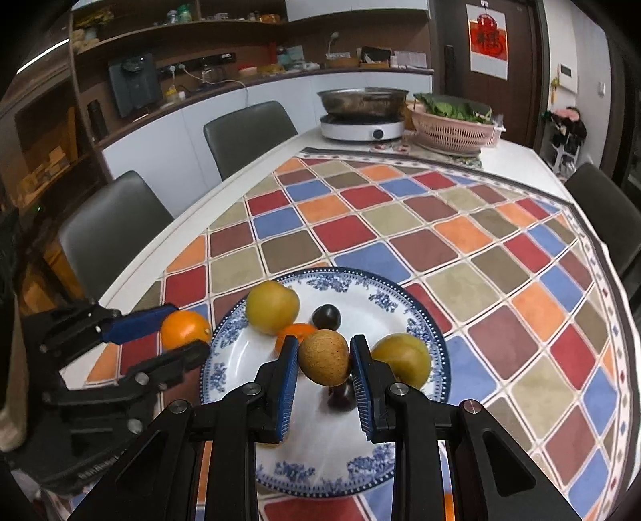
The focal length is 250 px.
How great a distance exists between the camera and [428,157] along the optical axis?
502mm

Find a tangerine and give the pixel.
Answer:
(294,332)

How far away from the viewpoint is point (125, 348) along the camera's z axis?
230 mm

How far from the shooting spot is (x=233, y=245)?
1.105 feet

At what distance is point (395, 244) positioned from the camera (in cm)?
29.9

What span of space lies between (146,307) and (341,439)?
293 mm

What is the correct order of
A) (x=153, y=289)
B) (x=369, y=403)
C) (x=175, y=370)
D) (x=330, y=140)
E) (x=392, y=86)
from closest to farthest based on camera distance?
(x=369, y=403) → (x=175, y=370) → (x=153, y=289) → (x=330, y=140) → (x=392, y=86)

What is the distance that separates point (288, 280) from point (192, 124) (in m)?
0.993

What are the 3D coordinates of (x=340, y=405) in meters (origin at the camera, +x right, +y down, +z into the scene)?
(0.012, 0.093, 0.161)

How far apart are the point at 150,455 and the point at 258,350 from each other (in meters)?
0.171

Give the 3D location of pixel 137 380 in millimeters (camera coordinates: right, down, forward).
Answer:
(-93, 52, 89)

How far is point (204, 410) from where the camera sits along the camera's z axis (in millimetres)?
70

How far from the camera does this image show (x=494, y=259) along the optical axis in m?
0.262

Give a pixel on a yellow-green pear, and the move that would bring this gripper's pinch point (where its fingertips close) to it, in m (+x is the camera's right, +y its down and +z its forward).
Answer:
(272, 307), offset (-0.044, -0.011, 0.073)

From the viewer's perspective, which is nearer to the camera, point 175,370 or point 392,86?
point 175,370

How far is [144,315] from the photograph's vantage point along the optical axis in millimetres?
129

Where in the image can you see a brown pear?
[323,357]

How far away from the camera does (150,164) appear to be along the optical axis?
2.290 feet

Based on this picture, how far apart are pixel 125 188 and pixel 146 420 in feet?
2.641

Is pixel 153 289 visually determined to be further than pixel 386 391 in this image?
Yes

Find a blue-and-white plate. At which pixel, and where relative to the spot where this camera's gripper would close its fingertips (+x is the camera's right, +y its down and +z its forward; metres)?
(239, 357), offset (-0.079, 0.038, 0.081)
